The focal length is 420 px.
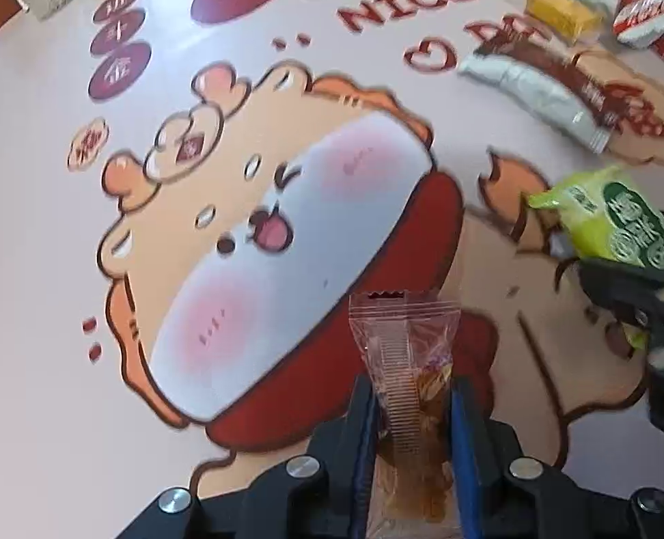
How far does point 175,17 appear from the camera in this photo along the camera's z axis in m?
0.266

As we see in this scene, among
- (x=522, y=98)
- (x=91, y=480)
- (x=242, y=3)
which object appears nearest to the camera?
(x=91, y=480)

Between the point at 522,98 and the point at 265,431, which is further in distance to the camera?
the point at 522,98

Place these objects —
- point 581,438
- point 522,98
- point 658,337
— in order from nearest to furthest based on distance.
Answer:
point 658,337
point 581,438
point 522,98

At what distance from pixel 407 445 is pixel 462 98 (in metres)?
0.165

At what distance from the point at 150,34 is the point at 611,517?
1.188 feet

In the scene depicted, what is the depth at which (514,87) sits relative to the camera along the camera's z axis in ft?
0.569

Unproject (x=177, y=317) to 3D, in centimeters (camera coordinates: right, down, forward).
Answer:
(-6.7, 2.0, 17.3)

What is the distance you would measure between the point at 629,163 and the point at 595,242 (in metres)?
0.076

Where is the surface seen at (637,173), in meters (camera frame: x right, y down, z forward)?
(0.145, -0.049, 0.160)

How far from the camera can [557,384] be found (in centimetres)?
13.6

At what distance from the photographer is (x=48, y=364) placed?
0.179 metres

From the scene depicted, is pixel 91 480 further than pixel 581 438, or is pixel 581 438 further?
pixel 91 480

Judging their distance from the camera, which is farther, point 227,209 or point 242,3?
point 242,3

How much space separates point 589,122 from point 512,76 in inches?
1.69

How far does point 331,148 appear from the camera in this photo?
0.190 metres

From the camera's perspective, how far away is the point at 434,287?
15.8cm

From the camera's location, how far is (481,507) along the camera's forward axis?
0.209 feet

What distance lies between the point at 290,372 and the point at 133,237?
10.7 centimetres

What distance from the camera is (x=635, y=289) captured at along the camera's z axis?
0.101 m

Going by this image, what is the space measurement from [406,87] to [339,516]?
0.193 meters

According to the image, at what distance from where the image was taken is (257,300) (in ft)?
0.556

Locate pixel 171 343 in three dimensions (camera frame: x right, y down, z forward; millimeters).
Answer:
(-70, 31, 169)
